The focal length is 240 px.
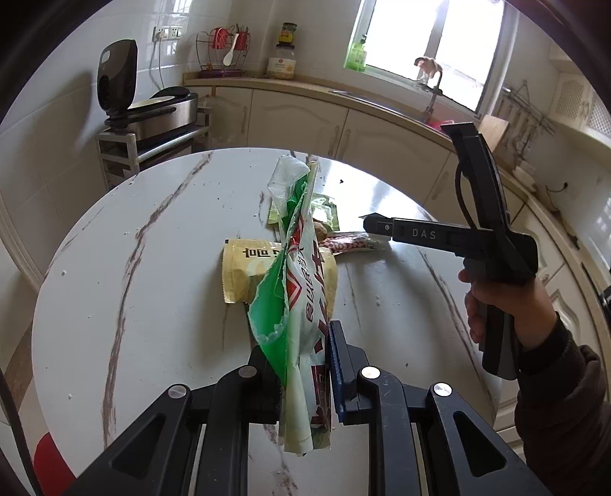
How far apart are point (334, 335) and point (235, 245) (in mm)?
153

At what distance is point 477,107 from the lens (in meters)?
1.02

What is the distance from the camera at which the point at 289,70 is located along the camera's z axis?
1.11 m

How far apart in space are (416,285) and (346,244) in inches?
4.32

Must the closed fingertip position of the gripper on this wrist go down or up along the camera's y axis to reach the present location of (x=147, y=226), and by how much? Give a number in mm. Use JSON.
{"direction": "up", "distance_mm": 90}

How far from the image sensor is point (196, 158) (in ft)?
1.40

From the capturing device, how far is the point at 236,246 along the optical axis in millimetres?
228

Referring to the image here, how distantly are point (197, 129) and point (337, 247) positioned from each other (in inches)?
37.52

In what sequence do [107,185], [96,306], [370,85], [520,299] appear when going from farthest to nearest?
[370,85] → [107,185] → [96,306] → [520,299]

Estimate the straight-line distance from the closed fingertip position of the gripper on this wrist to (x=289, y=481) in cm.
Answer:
12.5

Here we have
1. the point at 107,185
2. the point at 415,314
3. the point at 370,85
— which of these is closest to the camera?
the point at 415,314

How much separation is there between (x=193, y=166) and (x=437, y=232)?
0.42 m

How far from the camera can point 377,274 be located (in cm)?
30.2

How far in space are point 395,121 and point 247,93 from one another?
0.65m

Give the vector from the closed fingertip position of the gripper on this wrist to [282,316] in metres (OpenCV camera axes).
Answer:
(-0.008, -0.019, -0.051)

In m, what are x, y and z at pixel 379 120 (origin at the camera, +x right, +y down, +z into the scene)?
(0.282, -0.582, 0.829)

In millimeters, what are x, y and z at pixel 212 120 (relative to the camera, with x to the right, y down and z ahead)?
(-469, -728, 1009)

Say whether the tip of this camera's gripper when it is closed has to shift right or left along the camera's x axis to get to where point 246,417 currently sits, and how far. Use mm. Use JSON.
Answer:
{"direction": "left", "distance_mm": 19}

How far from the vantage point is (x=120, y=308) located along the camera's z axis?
19.6cm

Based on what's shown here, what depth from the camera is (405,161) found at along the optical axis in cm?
90.3

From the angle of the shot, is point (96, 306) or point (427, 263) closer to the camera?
point (96, 306)

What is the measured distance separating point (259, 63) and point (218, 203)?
131.0cm

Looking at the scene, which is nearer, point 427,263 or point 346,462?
point 346,462

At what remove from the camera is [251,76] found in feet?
3.57

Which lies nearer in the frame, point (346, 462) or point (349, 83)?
point (346, 462)

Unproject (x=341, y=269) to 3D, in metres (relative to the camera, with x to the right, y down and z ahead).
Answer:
(0.041, 0.002, 0.295)

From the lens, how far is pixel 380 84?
1.12 metres
